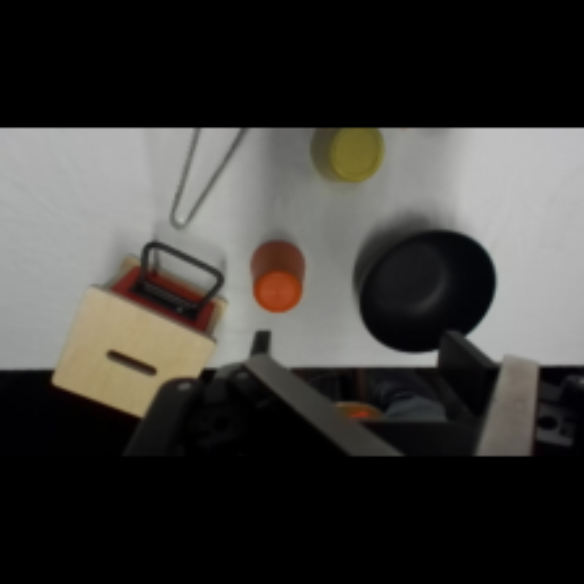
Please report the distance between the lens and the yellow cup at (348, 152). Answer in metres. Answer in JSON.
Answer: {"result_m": 0.314}
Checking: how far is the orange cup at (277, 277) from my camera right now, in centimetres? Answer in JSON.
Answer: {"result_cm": 37.3}
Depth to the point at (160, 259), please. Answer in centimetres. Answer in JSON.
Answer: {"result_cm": 44.1}
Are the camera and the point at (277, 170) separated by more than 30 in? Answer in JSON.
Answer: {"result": false}
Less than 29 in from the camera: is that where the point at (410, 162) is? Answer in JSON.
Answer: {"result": true}
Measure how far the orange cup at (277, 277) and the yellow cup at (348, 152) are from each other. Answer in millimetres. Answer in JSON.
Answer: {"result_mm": 154}
